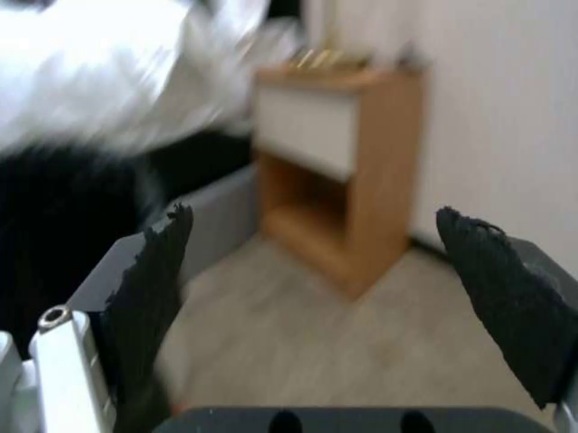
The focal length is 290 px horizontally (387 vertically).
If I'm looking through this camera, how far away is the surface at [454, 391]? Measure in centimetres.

Depth: 61 cm.

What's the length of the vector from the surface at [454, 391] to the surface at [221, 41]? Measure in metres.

About 0.91 m apart.

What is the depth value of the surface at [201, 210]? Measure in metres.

The depth is 0.87 m.

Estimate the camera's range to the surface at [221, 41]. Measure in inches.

About 35 in.

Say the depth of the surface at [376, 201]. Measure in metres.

Depth: 0.77 m.

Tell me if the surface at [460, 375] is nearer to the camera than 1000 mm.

Yes

